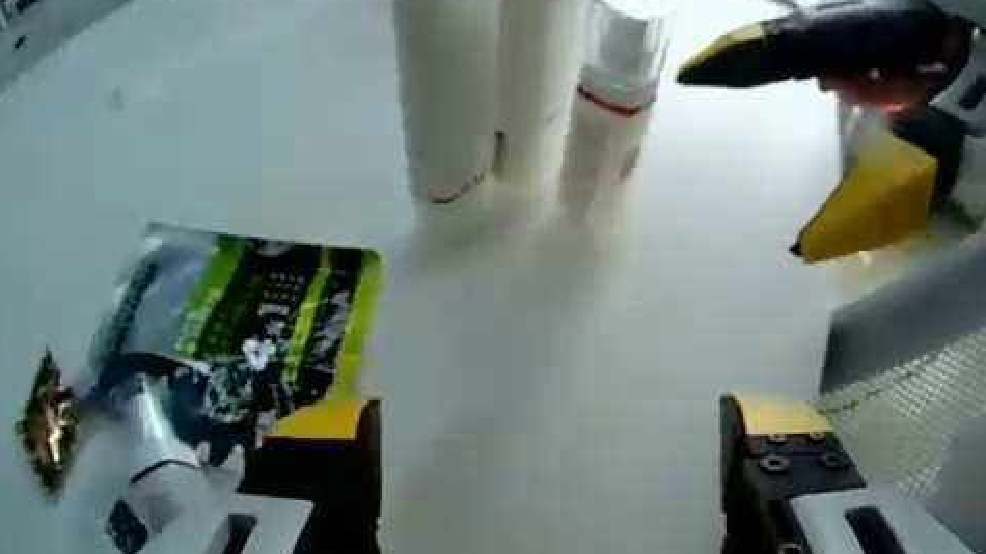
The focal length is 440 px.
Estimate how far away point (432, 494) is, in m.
0.13
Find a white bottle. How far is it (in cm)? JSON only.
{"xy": [630, 40], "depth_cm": 14.8}
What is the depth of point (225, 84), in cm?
29.9
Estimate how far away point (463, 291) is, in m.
0.19
